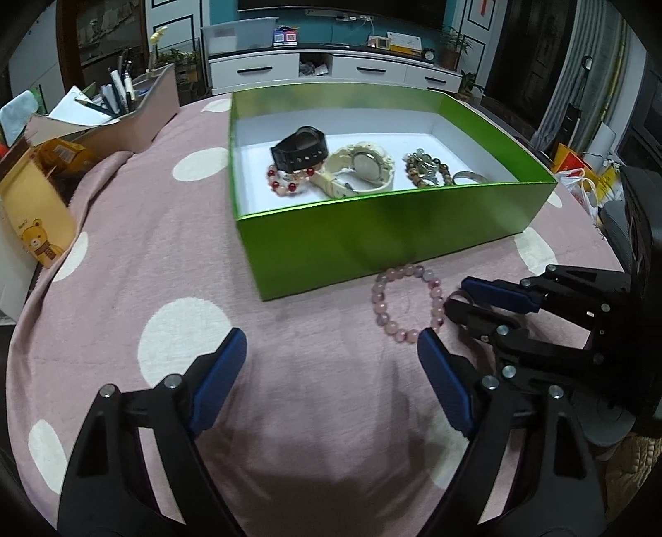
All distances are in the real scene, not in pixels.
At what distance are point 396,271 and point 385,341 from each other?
0.052 m

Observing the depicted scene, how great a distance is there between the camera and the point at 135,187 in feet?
0.724

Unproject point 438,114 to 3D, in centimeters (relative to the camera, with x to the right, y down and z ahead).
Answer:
(15.4, -21.1, 29.6)

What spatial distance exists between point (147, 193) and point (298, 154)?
0.172 m

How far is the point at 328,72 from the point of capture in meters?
1.468

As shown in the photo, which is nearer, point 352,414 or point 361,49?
point 352,414

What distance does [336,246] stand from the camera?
0.438 feet

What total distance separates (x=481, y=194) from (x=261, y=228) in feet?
0.433

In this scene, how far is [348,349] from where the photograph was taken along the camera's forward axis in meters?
0.144

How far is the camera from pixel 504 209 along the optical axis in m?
0.163

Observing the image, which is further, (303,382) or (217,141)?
(217,141)

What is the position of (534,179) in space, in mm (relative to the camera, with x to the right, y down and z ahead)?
(210, -86, 188)

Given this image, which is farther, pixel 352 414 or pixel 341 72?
pixel 341 72

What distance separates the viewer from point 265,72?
131.3 centimetres

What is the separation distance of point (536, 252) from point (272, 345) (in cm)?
26.9

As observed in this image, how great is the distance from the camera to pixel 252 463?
99 millimetres

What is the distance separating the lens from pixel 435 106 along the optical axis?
0.286 m

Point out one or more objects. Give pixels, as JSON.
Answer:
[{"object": "pink bead bracelet", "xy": [408, 303]}]
